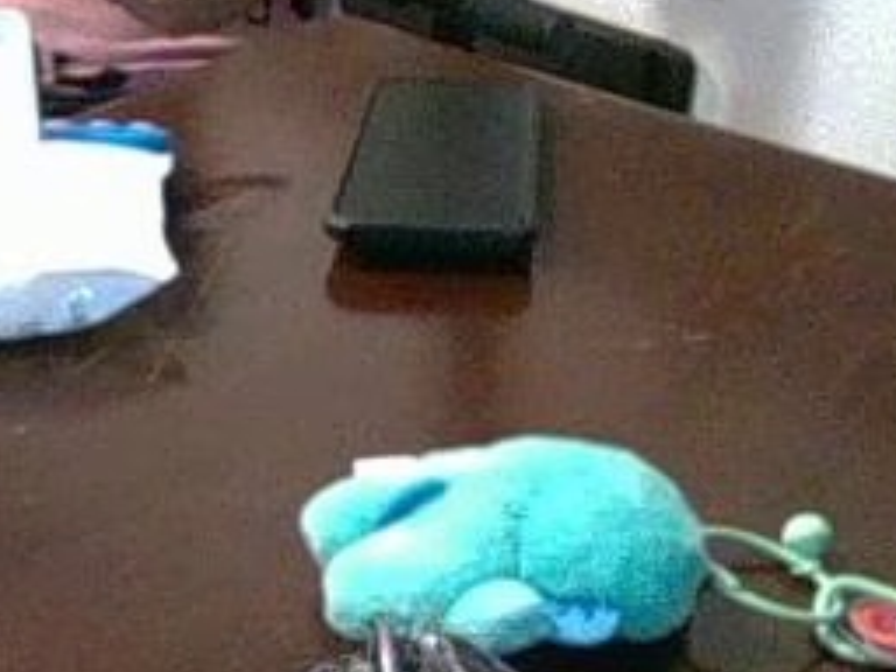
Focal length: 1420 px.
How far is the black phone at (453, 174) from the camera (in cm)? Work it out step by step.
Real size ≈ 7.3 cm
Endpoints: (346, 169), (539, 178)
Apparent size = √((539 - 346)² + (178 - 169)²) = 193 px
Distance from the camera = focal length × real size / apparent size = 1420 × 7.3 / 193 = 53.7 cm
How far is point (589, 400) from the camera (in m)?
0.441
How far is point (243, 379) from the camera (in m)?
0.463
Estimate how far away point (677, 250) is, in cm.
51.3
